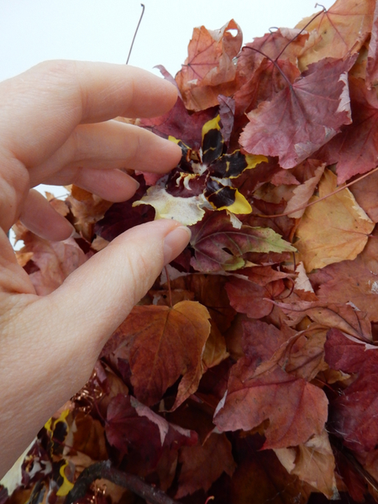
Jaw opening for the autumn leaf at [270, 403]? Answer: 5.9cm
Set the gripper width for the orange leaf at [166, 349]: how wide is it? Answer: 5.6cm
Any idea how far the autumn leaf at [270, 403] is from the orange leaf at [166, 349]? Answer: 6.1cm
